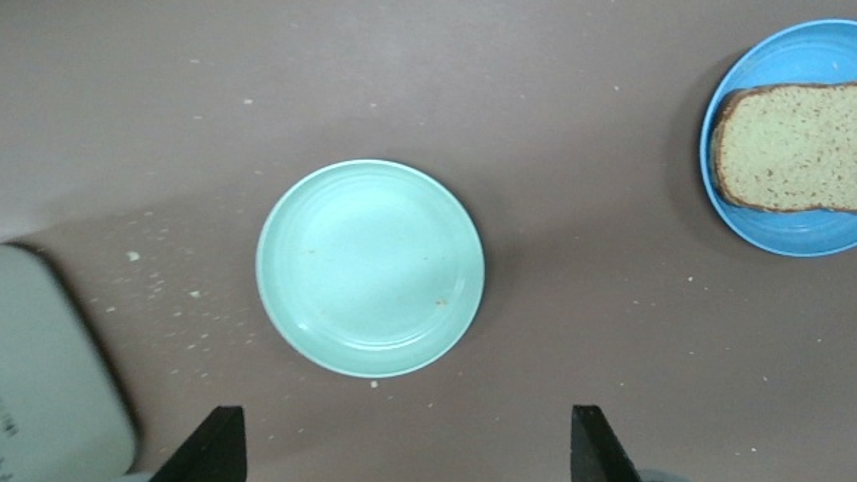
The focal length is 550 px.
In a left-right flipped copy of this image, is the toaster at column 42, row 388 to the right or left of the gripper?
right
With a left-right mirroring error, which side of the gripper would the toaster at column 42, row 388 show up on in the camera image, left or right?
right
